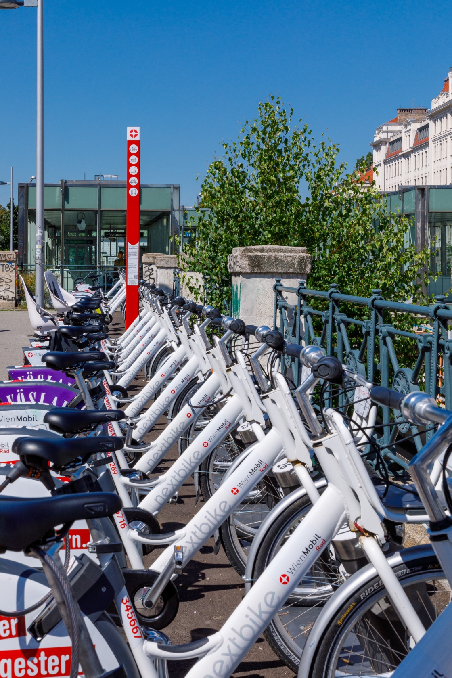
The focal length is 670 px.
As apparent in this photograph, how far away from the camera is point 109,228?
30.8 m

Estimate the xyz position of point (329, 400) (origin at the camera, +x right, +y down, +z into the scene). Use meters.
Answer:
(0.69, 0.41, 4.50)

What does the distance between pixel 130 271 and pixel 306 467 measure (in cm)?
845

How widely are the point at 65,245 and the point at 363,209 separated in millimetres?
23247

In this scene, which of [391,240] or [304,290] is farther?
[391,240]

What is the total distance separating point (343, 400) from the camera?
4.34m

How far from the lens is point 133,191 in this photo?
10.9 m

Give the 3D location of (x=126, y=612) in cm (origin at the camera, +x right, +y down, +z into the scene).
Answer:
(-28, 78, 192)

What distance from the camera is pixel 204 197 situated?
22.7ft

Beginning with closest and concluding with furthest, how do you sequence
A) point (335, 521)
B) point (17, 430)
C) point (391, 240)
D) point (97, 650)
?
point (97, 650)
point (335, 521)
point (17, 430)
point (391, 240)

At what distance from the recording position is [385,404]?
1.62 m

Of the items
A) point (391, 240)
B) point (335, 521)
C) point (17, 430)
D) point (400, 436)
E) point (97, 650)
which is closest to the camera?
point (97, 650)

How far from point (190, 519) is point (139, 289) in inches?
212

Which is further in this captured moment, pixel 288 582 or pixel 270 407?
pixel 270 407

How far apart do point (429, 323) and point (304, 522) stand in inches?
143

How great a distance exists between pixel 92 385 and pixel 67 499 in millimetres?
2339

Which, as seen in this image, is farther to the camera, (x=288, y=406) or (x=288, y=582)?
(x=288, y=406)

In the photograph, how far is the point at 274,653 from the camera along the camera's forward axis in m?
2.76

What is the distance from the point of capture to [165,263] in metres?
13.5

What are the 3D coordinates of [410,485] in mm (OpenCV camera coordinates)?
(584, 463, 2131)

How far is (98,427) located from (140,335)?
3.92 m

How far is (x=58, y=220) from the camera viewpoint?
91.4ft

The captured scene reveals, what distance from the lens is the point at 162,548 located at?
3.67 metres
